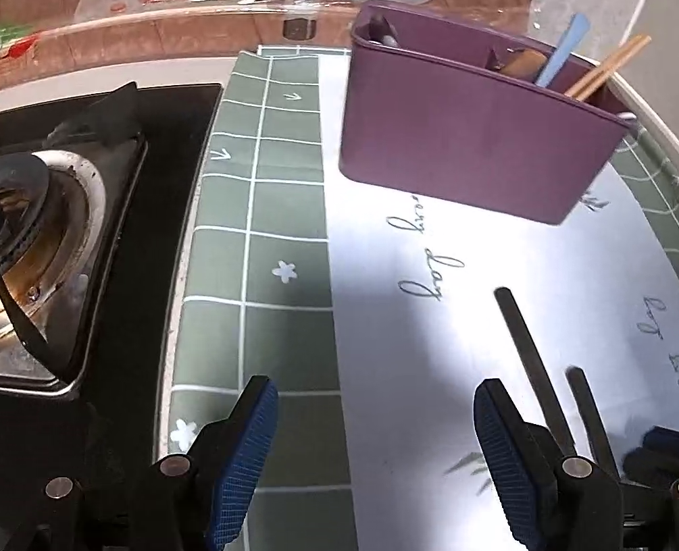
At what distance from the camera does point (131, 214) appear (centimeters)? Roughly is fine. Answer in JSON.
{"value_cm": 24}
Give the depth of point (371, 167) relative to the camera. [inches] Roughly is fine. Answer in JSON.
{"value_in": 11}
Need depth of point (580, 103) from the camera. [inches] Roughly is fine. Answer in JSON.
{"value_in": 8}
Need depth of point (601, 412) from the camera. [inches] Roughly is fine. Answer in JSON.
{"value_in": 8}
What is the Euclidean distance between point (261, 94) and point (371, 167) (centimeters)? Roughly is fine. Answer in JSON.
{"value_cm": 14}
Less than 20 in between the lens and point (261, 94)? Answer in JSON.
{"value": true}
